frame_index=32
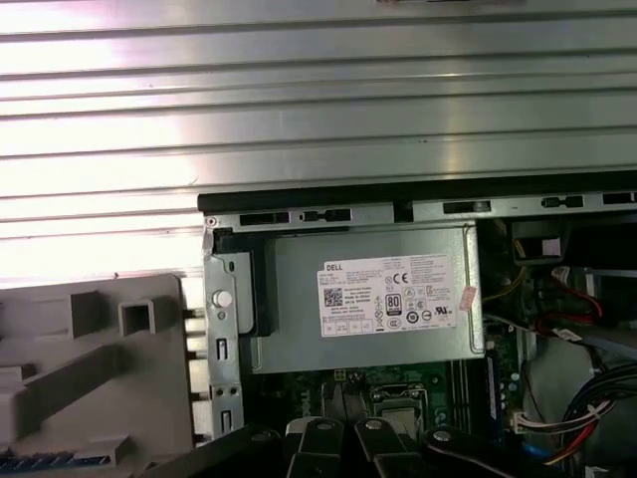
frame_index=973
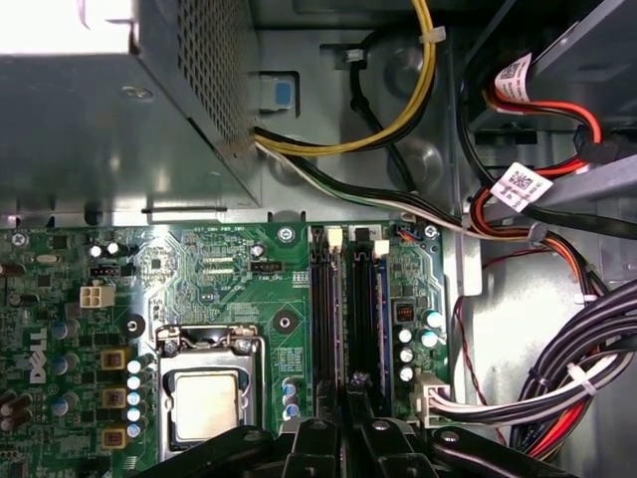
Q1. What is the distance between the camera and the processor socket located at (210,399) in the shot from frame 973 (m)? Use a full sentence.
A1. The processor socket located at (210,399) in the shot from frame 973 has a depth from the camera of 0.186m.

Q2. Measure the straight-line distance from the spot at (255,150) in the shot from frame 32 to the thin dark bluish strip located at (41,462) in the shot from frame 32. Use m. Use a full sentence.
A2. The distance of the spot at (255,150) in the shot from frame 32 from the thin dark bluish strip located at (41,462) in the shot from frame 32 is about 0.343m.

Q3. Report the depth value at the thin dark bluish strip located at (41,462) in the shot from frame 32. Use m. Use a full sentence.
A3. The camera depth at the thin dark bluish strip located at (41,462) in the shot from frame 32 is 0.349m.

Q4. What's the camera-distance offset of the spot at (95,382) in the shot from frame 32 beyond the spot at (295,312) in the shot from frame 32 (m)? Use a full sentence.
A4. Along the optical axis, the spot at (95,382) in the shot from frame 32 is offset behind the spot at (295,312) in the shot from frame 32 by 0.108m.

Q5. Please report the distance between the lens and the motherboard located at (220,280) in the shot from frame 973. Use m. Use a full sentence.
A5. The motherboard located at (220,280) in the shot from frame 973 lies at roughly 0.196m from the camera.

